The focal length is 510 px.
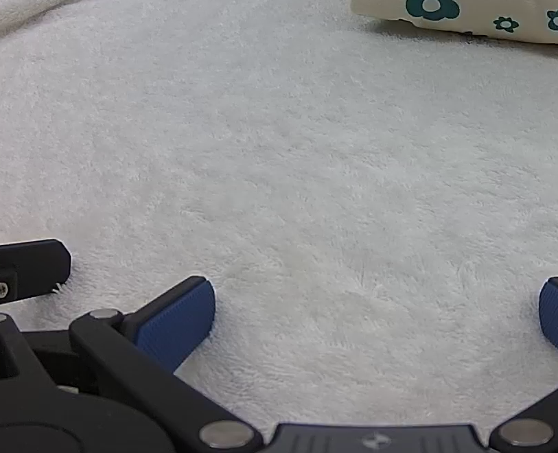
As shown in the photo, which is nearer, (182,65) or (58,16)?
(182,65)

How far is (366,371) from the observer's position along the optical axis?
0.451ft

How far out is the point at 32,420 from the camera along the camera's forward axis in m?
0.056

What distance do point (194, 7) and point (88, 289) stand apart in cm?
24.8

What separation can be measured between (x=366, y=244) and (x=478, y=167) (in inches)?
2.34

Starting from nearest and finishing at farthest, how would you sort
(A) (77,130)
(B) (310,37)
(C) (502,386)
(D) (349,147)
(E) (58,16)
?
1. (C) (502,386)
2. (D) (349,147)
3. (A) (77,130)
4. (B) (310,37)
5. (E) (58,16)

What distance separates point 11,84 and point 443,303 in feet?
0.966

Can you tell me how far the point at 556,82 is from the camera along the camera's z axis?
0.225 m

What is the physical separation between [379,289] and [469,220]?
0.044m

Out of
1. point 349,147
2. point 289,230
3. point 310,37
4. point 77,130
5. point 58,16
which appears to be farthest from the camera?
point 58,16

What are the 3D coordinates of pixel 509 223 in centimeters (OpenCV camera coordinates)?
(8.1, 0.0, 16.7)

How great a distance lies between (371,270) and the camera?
0.533 feet

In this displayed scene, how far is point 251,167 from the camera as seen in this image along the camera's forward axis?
0.677 feet

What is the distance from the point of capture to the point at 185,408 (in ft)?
0.219

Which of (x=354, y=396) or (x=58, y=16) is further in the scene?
(x=58, y=16)

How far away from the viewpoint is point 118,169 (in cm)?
21.7

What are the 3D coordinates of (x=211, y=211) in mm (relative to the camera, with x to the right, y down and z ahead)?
(-26, -5, 191)

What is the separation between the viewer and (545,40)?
9.51 inches

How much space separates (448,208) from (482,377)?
2.69 inches

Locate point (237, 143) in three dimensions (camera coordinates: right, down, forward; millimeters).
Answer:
(-18, -35, 219)

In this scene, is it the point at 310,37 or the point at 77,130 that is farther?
the point at 310,37

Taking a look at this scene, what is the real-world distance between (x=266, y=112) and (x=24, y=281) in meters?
0.134

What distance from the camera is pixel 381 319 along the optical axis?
0.149 metres
